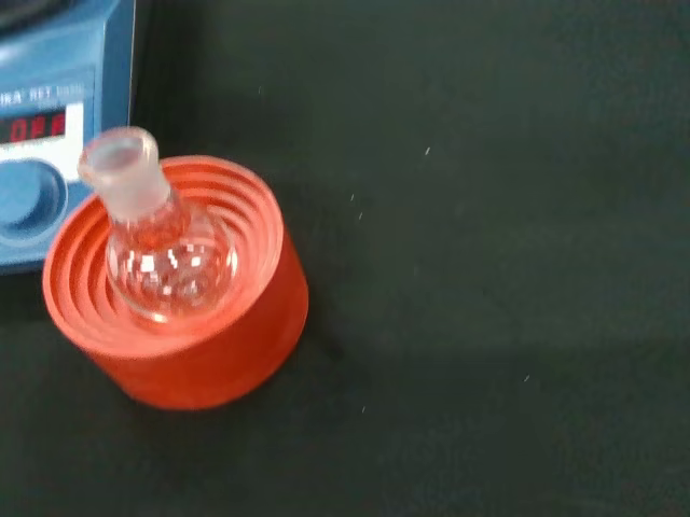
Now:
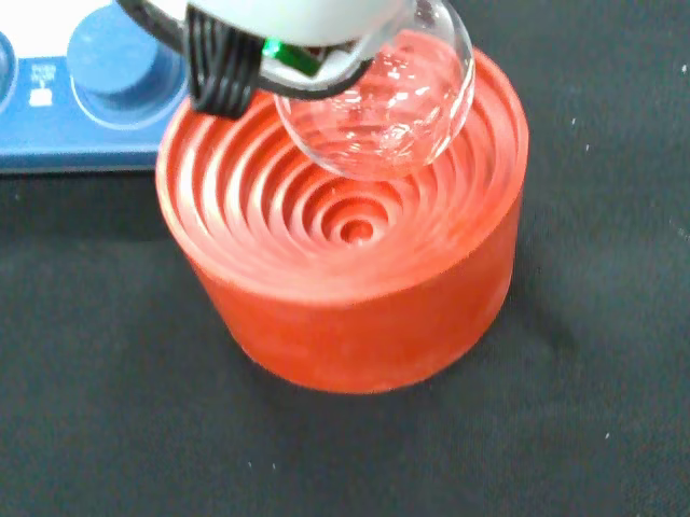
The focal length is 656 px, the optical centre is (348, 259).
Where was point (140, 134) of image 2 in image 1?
[36, 243]
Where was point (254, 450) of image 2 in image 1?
[136, 456]
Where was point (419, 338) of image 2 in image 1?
[233, 366]
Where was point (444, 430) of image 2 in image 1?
[261, 423]
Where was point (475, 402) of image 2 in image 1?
[282, 402]
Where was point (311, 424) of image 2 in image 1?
[173, 433]
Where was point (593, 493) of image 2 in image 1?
[352, 449]
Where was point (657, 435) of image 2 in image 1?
[393, 407]
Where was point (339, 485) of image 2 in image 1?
[192, 470]
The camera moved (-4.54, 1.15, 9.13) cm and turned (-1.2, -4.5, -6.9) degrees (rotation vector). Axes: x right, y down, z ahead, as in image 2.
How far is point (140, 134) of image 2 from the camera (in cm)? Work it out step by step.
Same point in image 1: (36, 243)
Lens distortion: small
Without the rotation = (36, 243) rotated by (1.2, 4.5, 6.9) degrees = (101, 197)
Parallax in y = 197 − 134 = 63 px
Pixels from centre = 197 − 259 = -62 px
Depth = (focal length × move down − pixels from centre × move ahead) / parallax = (656 × 1.15 − (-62) × 9.13) / 63 = (754.4 − (-566.06)) / 63 = 1320.46 / 63 = 21.0 cm
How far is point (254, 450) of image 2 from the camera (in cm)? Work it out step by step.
Same point in image 1: (136, 456)
Lens distortion: small
Without the rotation = (136, 456) rotated by (1.2, 4.5, 6.9) degrees = (172, 414)
Parallax in x = 172 − 254 = -82 px
Pixels from centre = 172 − 348 = -176 px
Depth = (focal length × move right − pixels from centre × move ahead) / parallax = (656 × (-4.54) − (-176) × 9.13) / (-82) = (-2978.24 − (-1606.88)) / (-82) = -1371.36 / (-82) = 16.7 cm
